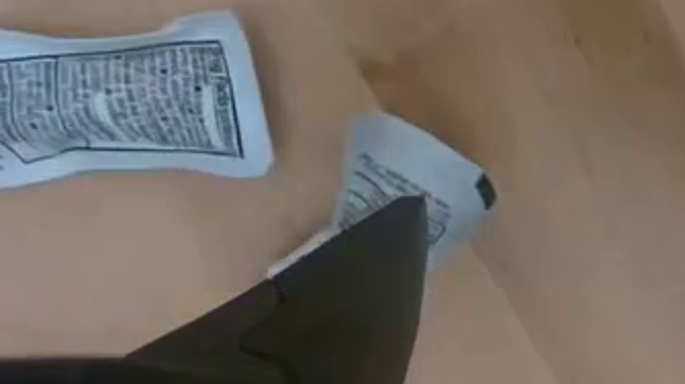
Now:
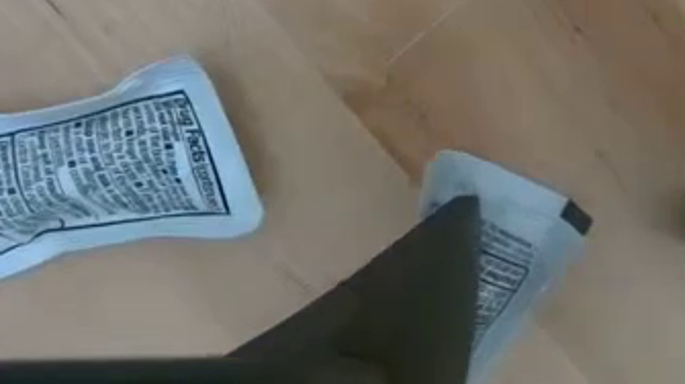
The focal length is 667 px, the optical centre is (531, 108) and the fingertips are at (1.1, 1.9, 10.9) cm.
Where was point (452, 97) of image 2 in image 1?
[456, 81]
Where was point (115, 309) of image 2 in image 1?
[122, 227]
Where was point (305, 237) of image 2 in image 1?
[305, 187]
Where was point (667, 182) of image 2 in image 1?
[635, 179]
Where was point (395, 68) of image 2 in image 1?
[407, 48]
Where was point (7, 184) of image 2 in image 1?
[46, 101]
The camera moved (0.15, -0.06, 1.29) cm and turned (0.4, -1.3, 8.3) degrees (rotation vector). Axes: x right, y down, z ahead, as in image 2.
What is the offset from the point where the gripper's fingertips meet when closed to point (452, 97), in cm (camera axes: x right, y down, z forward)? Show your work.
In image 1: (456, 81)
Lens distortion: small
With the camera's turn undone = (456, 81) rotated by (-0.4, 1.3, -8.3) degrees = (468, 96)
Disparity in x = 468 - 452 = 16 px
Pixels from centre = 468 - 531 = -63 px
Depth = (focal length × move right - pixels from centre × move ahead) / disparity = (667 × 0.15 - (-63) × 1.29) / 16 = (100.05 - (-81.27)) / 16 = 181.32 / 16 = 11.3 cm
Right of the camera = (x - centre x) × depth / focal length = (452 - 531) × 11.3 / 667 = -1.3 cm
Down from the camera = (y - centre y) × depth / focal length = (97 - 108) × 11.3 / 667 = -0.2 cm
Offset = (right, down, depth) - fingertips = (-1.3, -0.2, 11.3) - (1.1, 1.9, 10.9) = (-2.4, -2.1, 0.4) cm
Is that point where the fingertips would close? maybe
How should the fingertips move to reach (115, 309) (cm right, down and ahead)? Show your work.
In image 1: (122, 227)
Lens distortion: small
With the camera's turn undone = (122, 227) rotated by (-0.4, 1.3, -8.3) degrees = (163, 286)
Disparity in x = 163 - 115 = 48 px
Pixels from centre = 163 - 531 = -368 px
Depth = (focal length × move right - pixels from centre × move ahead) / disparity = (667 × 0.15 - (-368) × 1.29) / 48 = (100.05 - (-474.72)) / 48 = 574.77 / 48 = 12.0 cm
Right of the camera = (x - centre x) × depth / focal length = (115 - 531) × 12.0 / 667 = -7.5 cm
Down from the camera = (y - centre y) × depth / focal length = (309 - 108) × 12.0 / 667 = 3.6 cm
Offset = (right, down, depth) - fingertips = (-7.5, 3.6, 12.0) - (1.1, 1.9, 10.9) = (-8.6, 1.7, 1.1) cm
Is that point where the fingertips would close? no
